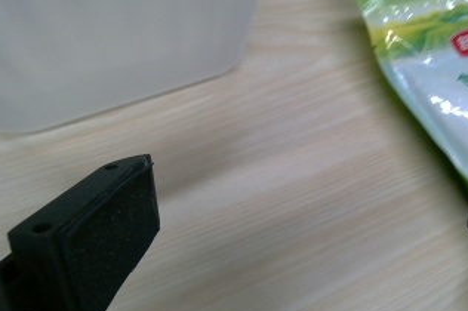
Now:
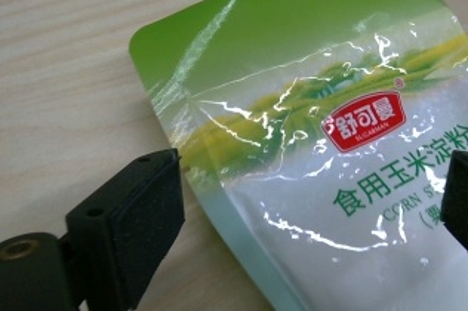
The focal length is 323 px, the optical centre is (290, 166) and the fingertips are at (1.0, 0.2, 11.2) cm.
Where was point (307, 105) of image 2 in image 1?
[441, 26]
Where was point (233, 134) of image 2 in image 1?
[399, 33]
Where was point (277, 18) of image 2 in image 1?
out of view
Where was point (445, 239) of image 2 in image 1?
out of view
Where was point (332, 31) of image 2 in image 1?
out of view
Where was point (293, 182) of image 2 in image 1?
[433, 66]
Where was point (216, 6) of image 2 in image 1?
out of view
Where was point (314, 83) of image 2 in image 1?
[446, 13]
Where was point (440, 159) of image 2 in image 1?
out of view
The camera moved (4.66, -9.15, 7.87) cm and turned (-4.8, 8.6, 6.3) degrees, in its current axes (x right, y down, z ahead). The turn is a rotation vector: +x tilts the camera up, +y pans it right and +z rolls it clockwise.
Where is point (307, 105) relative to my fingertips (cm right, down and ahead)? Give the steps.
Same point in image 1: (441, 26)
Lens distortion: small
With the camera's turn undone = (441, 26) rotated by (4.8, -8.6, -6.3) degrees = (373, -12)
Disparity in y = -12 - 105 = -117 px
Pixels from centre = -12 - 166 = -178 px
Depth = (focal length * move down - pixels from centre * move ahead) / disparity = (323 * (-9.15) - (-178) * 7.87) / (-117) = (-2955.45 - (-1400.86)) / (-117) = -1554.59 / (-117) = 13.3 cm
Right of the camera = (x - centre x) * depth / focal length = (307 - 290) * 13.3 / 323 = 0.7 cm
Down from the camera = (y - centre y) * depth / focal length = (105 - 166) * 13.3 / 323 = -2.5 cm
From the fingertips = (right, down, depth) - fingertips = (0.7, -2.5, 13.3) - (1.0, 0.2, 11.2) = (-0.3, -2.7, 2.1) cm
Between the fingers? no
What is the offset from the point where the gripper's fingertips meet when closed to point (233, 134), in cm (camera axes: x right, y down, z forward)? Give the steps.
Same point in image 1: (399, 33)
Lens distortion: small
With the camera's turn undone = (399, 33) rotated by (4.8, -8.6, -6.3) degrees = (334, -3)
Disparity in y = -3 - 134 = -137 px
Pixels from centre = -3 - 166 = -169 px
Depth = (focal length * move down - pixels from centre * move ahead) / disparity = (323 * (-9.15) - (-169) * 7.87) / (-137) = (-2955.45 - (-1330.03)) / (-137) = -1625.42 / (-137) = 11.9 cm
Right of the camera = (x - centre x) * depth / focal length = (233 - 290) * 11.9 / 323 = -2.1 cm
Down from the camera = (y - centre y) * depth / focal length = (134 - 166) * 11.9 / 323 = -1.2 cm
From the fingertips = (right, down, depth) - fingertips = (-2.1, -1.2, 11.9) - (1.0, 0.2, 11.2) = (-3.1, -1.4, 0.7) cm
Between the fingers? maybe
